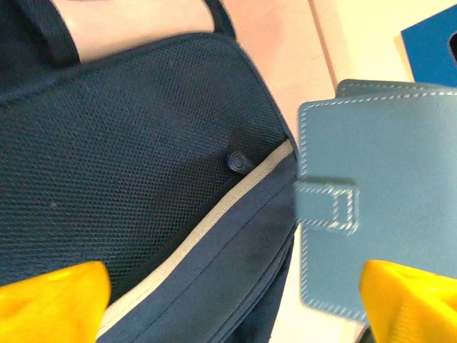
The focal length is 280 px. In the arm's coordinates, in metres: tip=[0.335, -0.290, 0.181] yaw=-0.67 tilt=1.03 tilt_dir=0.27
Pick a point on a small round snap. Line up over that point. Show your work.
Small round snap: at (237, 161)
Spot straight below the gripper: (140, 272)
Offset right in the picture ≈ 0.052 m
Offset up in the picture ≈ 0.067 m
Picture right, in the arm's axes = (cos(yaw), sin(yaw)) = (cos(-0.67), sin(-0.67)) = (0.784, -0.621)
Picture up, in the arm's axes = (-sin(yaw), cos(yaw)) = (0.621, 0.784)
Move = offset right × picture right + offset up × picture up = 0.052 × (0.784, -0.621) + 0.067 × (0.621, 0.784) = (0.082, 0.020) m
Target = tip + move = (0.335, -0.290) + (0.082, 0.020) = (0.417, -0.270) m
Length of the move = √(0.082² + 0.020²) = 0.084 m
Lined up before moving (within 0.02 m)? 0.084 ≥ 0.02, so no
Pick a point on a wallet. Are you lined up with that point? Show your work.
Wallet: at (378, 207)
Spot straight below the gripper: (140, 272)
Offset right in the picture ≈ 0.066 m
Offset up in the picture ≈ 0.027 m
Picture right, in the arm's axes = (cos(yaw), sin(yaw)) = (cos(-0.67), sin(-0.67)) = (0.784, -0.621)
Picture up, in the arm's axes = (-sin(yaw), cos(yaw)) = (0.621, 0.784)
Move = offset right × picture right + offset up × picture up = 0.066 × (0.784, -0.621) + 0.027 × (0.621, 0.784) = (0.069, -0.020) m
Target = tip + move = (0.335, -0.290) + (0.069, -0.020) = (0.404, -0.310) m
Length of the move = √(0.069² + (-0.020)²) = 0.072 m
Lined up (within 0.02 m)? 0.072 ≥ 0.02, so no
